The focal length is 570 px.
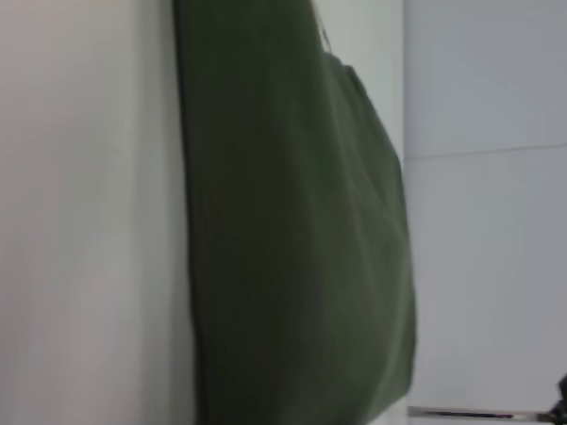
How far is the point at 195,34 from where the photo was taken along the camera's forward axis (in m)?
0.189

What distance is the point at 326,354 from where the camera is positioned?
7.25 inches

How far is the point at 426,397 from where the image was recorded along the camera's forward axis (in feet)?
2.490

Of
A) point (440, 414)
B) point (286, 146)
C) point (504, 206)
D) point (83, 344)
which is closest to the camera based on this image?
point (83, 344)

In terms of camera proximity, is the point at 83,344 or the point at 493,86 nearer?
the point at 83,344

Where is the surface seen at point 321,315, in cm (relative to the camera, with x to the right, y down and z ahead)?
(1.2, 3.3, 18.4)

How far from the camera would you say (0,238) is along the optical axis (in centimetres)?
11.6

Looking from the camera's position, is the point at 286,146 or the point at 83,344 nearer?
the point at 83,344

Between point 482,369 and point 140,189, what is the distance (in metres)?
0.694

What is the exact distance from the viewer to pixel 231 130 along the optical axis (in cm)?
18.6

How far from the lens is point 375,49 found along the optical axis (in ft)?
2.194

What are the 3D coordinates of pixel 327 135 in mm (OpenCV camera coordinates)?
(15, -26, 193)

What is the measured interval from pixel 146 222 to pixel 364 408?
9.6cm

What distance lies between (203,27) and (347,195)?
73 millimetres

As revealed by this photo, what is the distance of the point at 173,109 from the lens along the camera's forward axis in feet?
0.621

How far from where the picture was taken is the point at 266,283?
7.17 inches

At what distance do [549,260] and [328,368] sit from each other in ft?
2.307

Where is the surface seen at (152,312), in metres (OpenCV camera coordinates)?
(-0.038, 0.029, 0.168)

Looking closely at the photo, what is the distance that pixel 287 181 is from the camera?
0.603 ft

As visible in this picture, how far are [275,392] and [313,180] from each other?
0.226 feet

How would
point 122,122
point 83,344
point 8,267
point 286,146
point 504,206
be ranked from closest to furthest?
point 8,267
point 83,344
point 122,122
point 286,146
point 504,206

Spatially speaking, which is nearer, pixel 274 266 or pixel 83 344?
pixel 83 344

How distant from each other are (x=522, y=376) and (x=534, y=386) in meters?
0.018
